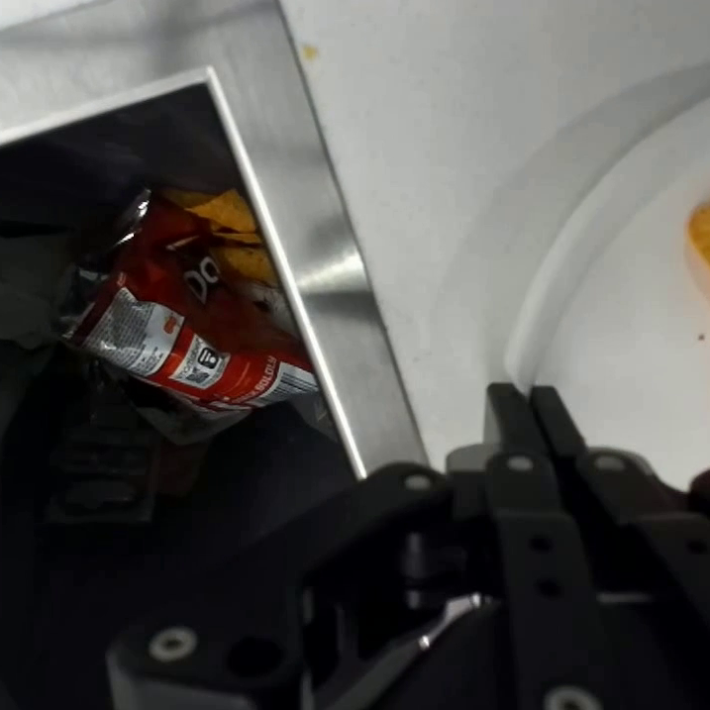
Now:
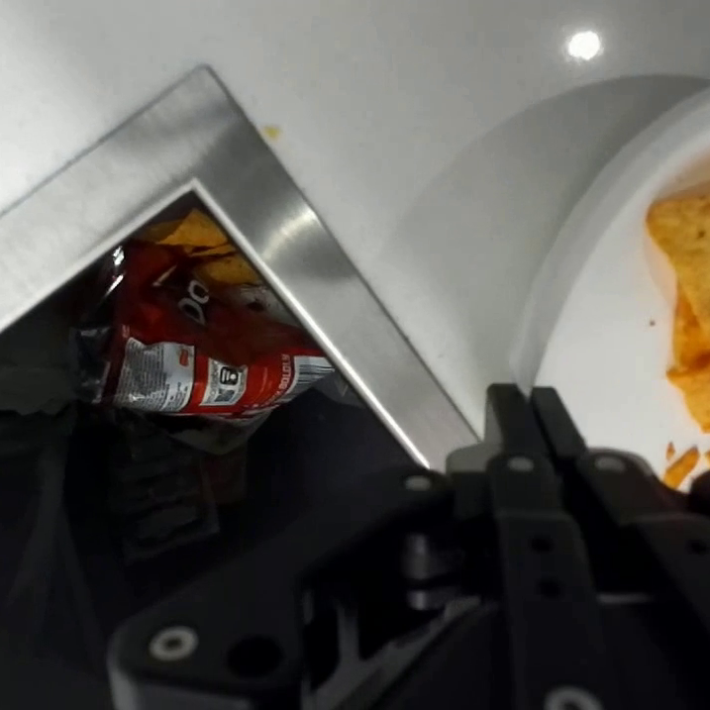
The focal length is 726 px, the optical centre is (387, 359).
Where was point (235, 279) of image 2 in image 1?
[250, 272]
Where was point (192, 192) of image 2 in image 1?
[204, 85]
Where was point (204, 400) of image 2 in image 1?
[175, 374]
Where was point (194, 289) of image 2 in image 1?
[206, 266]
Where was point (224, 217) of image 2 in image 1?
[233, 129]
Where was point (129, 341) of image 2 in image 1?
[121, 290]
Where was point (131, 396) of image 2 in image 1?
[102, 344]
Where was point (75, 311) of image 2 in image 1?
[82, 249]
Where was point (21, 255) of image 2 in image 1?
out of view
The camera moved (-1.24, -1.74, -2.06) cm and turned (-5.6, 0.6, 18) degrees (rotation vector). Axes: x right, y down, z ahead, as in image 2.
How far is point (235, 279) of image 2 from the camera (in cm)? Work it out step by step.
In image 1: (250, 272)
Lens distortion: small
Without the rotation = (250, 272) rotated by (5.6, -0.6, -18) degrees = (209, 249)
Disparity in y = 249 - 279 = -30 px
Pixels from centre = 249 - 359 = -110 px
Depth = (focal length * move down - pixels from centre * move ahead) / disparity = (726 * (-1.74) - (-110) * (-2.06)) / (-30) = (-1263.24 - 226.6) / (-30) = -1489.84 / (-30) = 49.7 cm
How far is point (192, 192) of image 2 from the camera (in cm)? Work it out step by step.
In image 1: (204, 85)
Lens distortion: small
Without the rotation = (204, 85) rotated by (5.6, -0.6, -18) degrees = (98, 76)
Disparity in y = 76 - 192 = -116 px
Pixels from centre = 76 - 359 = -283 px
Depth = (focal length * move down - pixels from centre * move ahead) / disparity = (726 * (-1.74) - (-283) * (-2.06)) / (-116) = (-1263.24 - 582.98) / (-116) = -1846.22 / (-116) = 15.9 cm
